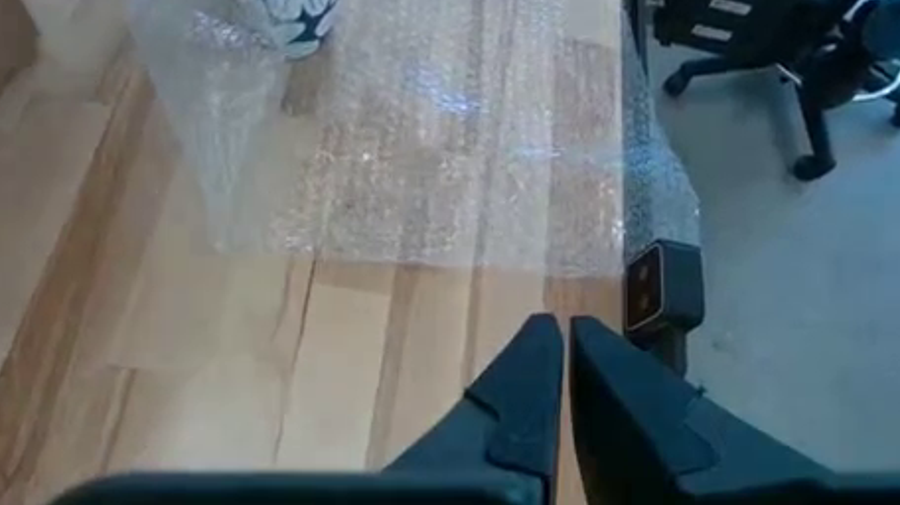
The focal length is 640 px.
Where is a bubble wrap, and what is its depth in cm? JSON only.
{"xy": [450, 144], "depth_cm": 41.7}
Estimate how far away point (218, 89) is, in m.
0.395
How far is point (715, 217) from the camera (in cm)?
140.8
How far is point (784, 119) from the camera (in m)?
1.582
